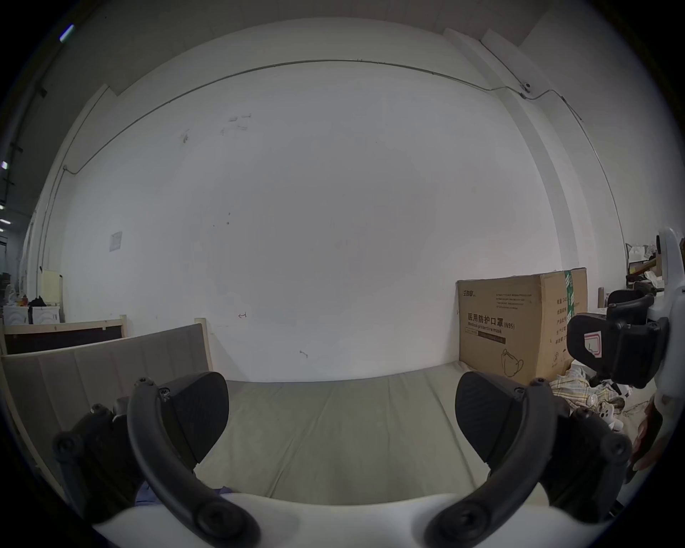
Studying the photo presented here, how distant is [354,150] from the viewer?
1.126 meters

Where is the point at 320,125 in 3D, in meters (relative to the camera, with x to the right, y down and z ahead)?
(-0.155, -1.026, 1.136)

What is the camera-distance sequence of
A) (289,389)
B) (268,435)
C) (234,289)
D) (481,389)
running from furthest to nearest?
1. (234,289)
2. (289,389)
3. (268,435)
4. (481,389)

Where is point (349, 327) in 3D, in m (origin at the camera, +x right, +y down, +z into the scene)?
(0.033, 0.276, 1.046)

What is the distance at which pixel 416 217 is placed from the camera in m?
1.105

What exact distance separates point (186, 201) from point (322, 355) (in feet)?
4.413

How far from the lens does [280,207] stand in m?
1.082

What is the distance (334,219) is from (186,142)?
1.483 metres

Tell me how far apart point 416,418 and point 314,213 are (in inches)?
42.59

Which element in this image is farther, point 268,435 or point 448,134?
point 448,134

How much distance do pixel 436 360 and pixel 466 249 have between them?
0.699m

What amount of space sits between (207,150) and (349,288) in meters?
1.445

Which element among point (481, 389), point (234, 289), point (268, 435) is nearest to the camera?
point (481, 389)

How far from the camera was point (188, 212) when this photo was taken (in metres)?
1.062

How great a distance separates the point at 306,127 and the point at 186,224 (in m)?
1.035

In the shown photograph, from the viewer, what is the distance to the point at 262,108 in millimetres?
1141

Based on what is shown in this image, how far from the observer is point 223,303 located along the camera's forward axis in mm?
1029

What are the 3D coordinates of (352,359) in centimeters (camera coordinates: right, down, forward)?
(5.1, 45.7, 103.3)

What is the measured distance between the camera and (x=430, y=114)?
117.3 cm

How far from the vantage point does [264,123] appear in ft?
3.704

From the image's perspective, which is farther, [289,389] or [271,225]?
[271,225]

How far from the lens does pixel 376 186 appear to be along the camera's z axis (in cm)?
111.0

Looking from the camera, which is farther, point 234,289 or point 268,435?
point 234,289
